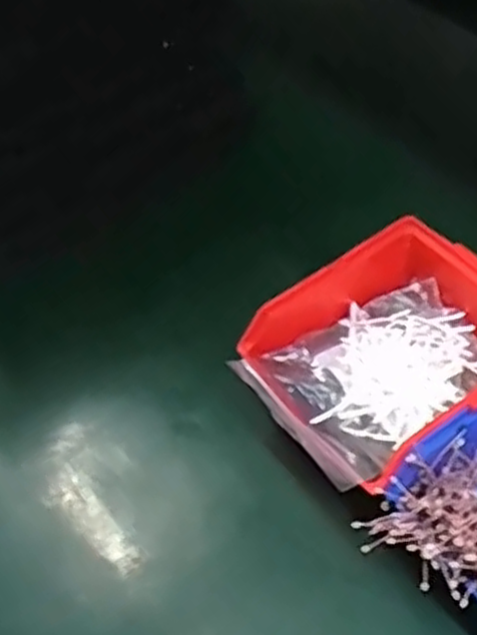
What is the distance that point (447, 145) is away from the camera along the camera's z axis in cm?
103.8

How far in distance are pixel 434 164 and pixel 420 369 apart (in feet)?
2.297

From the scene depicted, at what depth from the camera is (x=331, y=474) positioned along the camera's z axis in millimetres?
361

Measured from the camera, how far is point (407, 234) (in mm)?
452

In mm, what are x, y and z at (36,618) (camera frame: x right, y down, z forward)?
(-102, 152, 384)

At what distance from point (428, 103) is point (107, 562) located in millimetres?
777

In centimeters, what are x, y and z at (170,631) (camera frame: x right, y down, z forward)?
(-3.4, 15.7, 37.8)

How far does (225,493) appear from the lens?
0.423 metres

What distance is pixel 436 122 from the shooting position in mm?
1009

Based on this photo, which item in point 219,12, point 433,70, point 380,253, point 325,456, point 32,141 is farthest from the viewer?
point 433,70

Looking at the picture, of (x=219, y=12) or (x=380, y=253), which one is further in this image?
(x=219, y=12)

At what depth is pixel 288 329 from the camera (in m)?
0.439

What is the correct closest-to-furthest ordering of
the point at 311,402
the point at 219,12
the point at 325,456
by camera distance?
1. the point at 325,456
2. the point at 311,402
3. the point at 219,12

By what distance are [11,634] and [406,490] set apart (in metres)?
0.208

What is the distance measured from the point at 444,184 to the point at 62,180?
2.184ft

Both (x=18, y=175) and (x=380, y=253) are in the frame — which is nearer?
(x=380, y=253)

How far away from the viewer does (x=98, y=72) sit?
53.7cm

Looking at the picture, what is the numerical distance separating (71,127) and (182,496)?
0.280 metres

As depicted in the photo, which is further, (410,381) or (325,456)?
(410,381)

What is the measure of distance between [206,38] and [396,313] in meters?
0.302

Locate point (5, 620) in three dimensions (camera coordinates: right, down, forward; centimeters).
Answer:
(-11.7, 15.2, 38.2)

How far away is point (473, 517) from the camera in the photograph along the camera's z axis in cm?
35.4

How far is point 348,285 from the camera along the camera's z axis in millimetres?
450
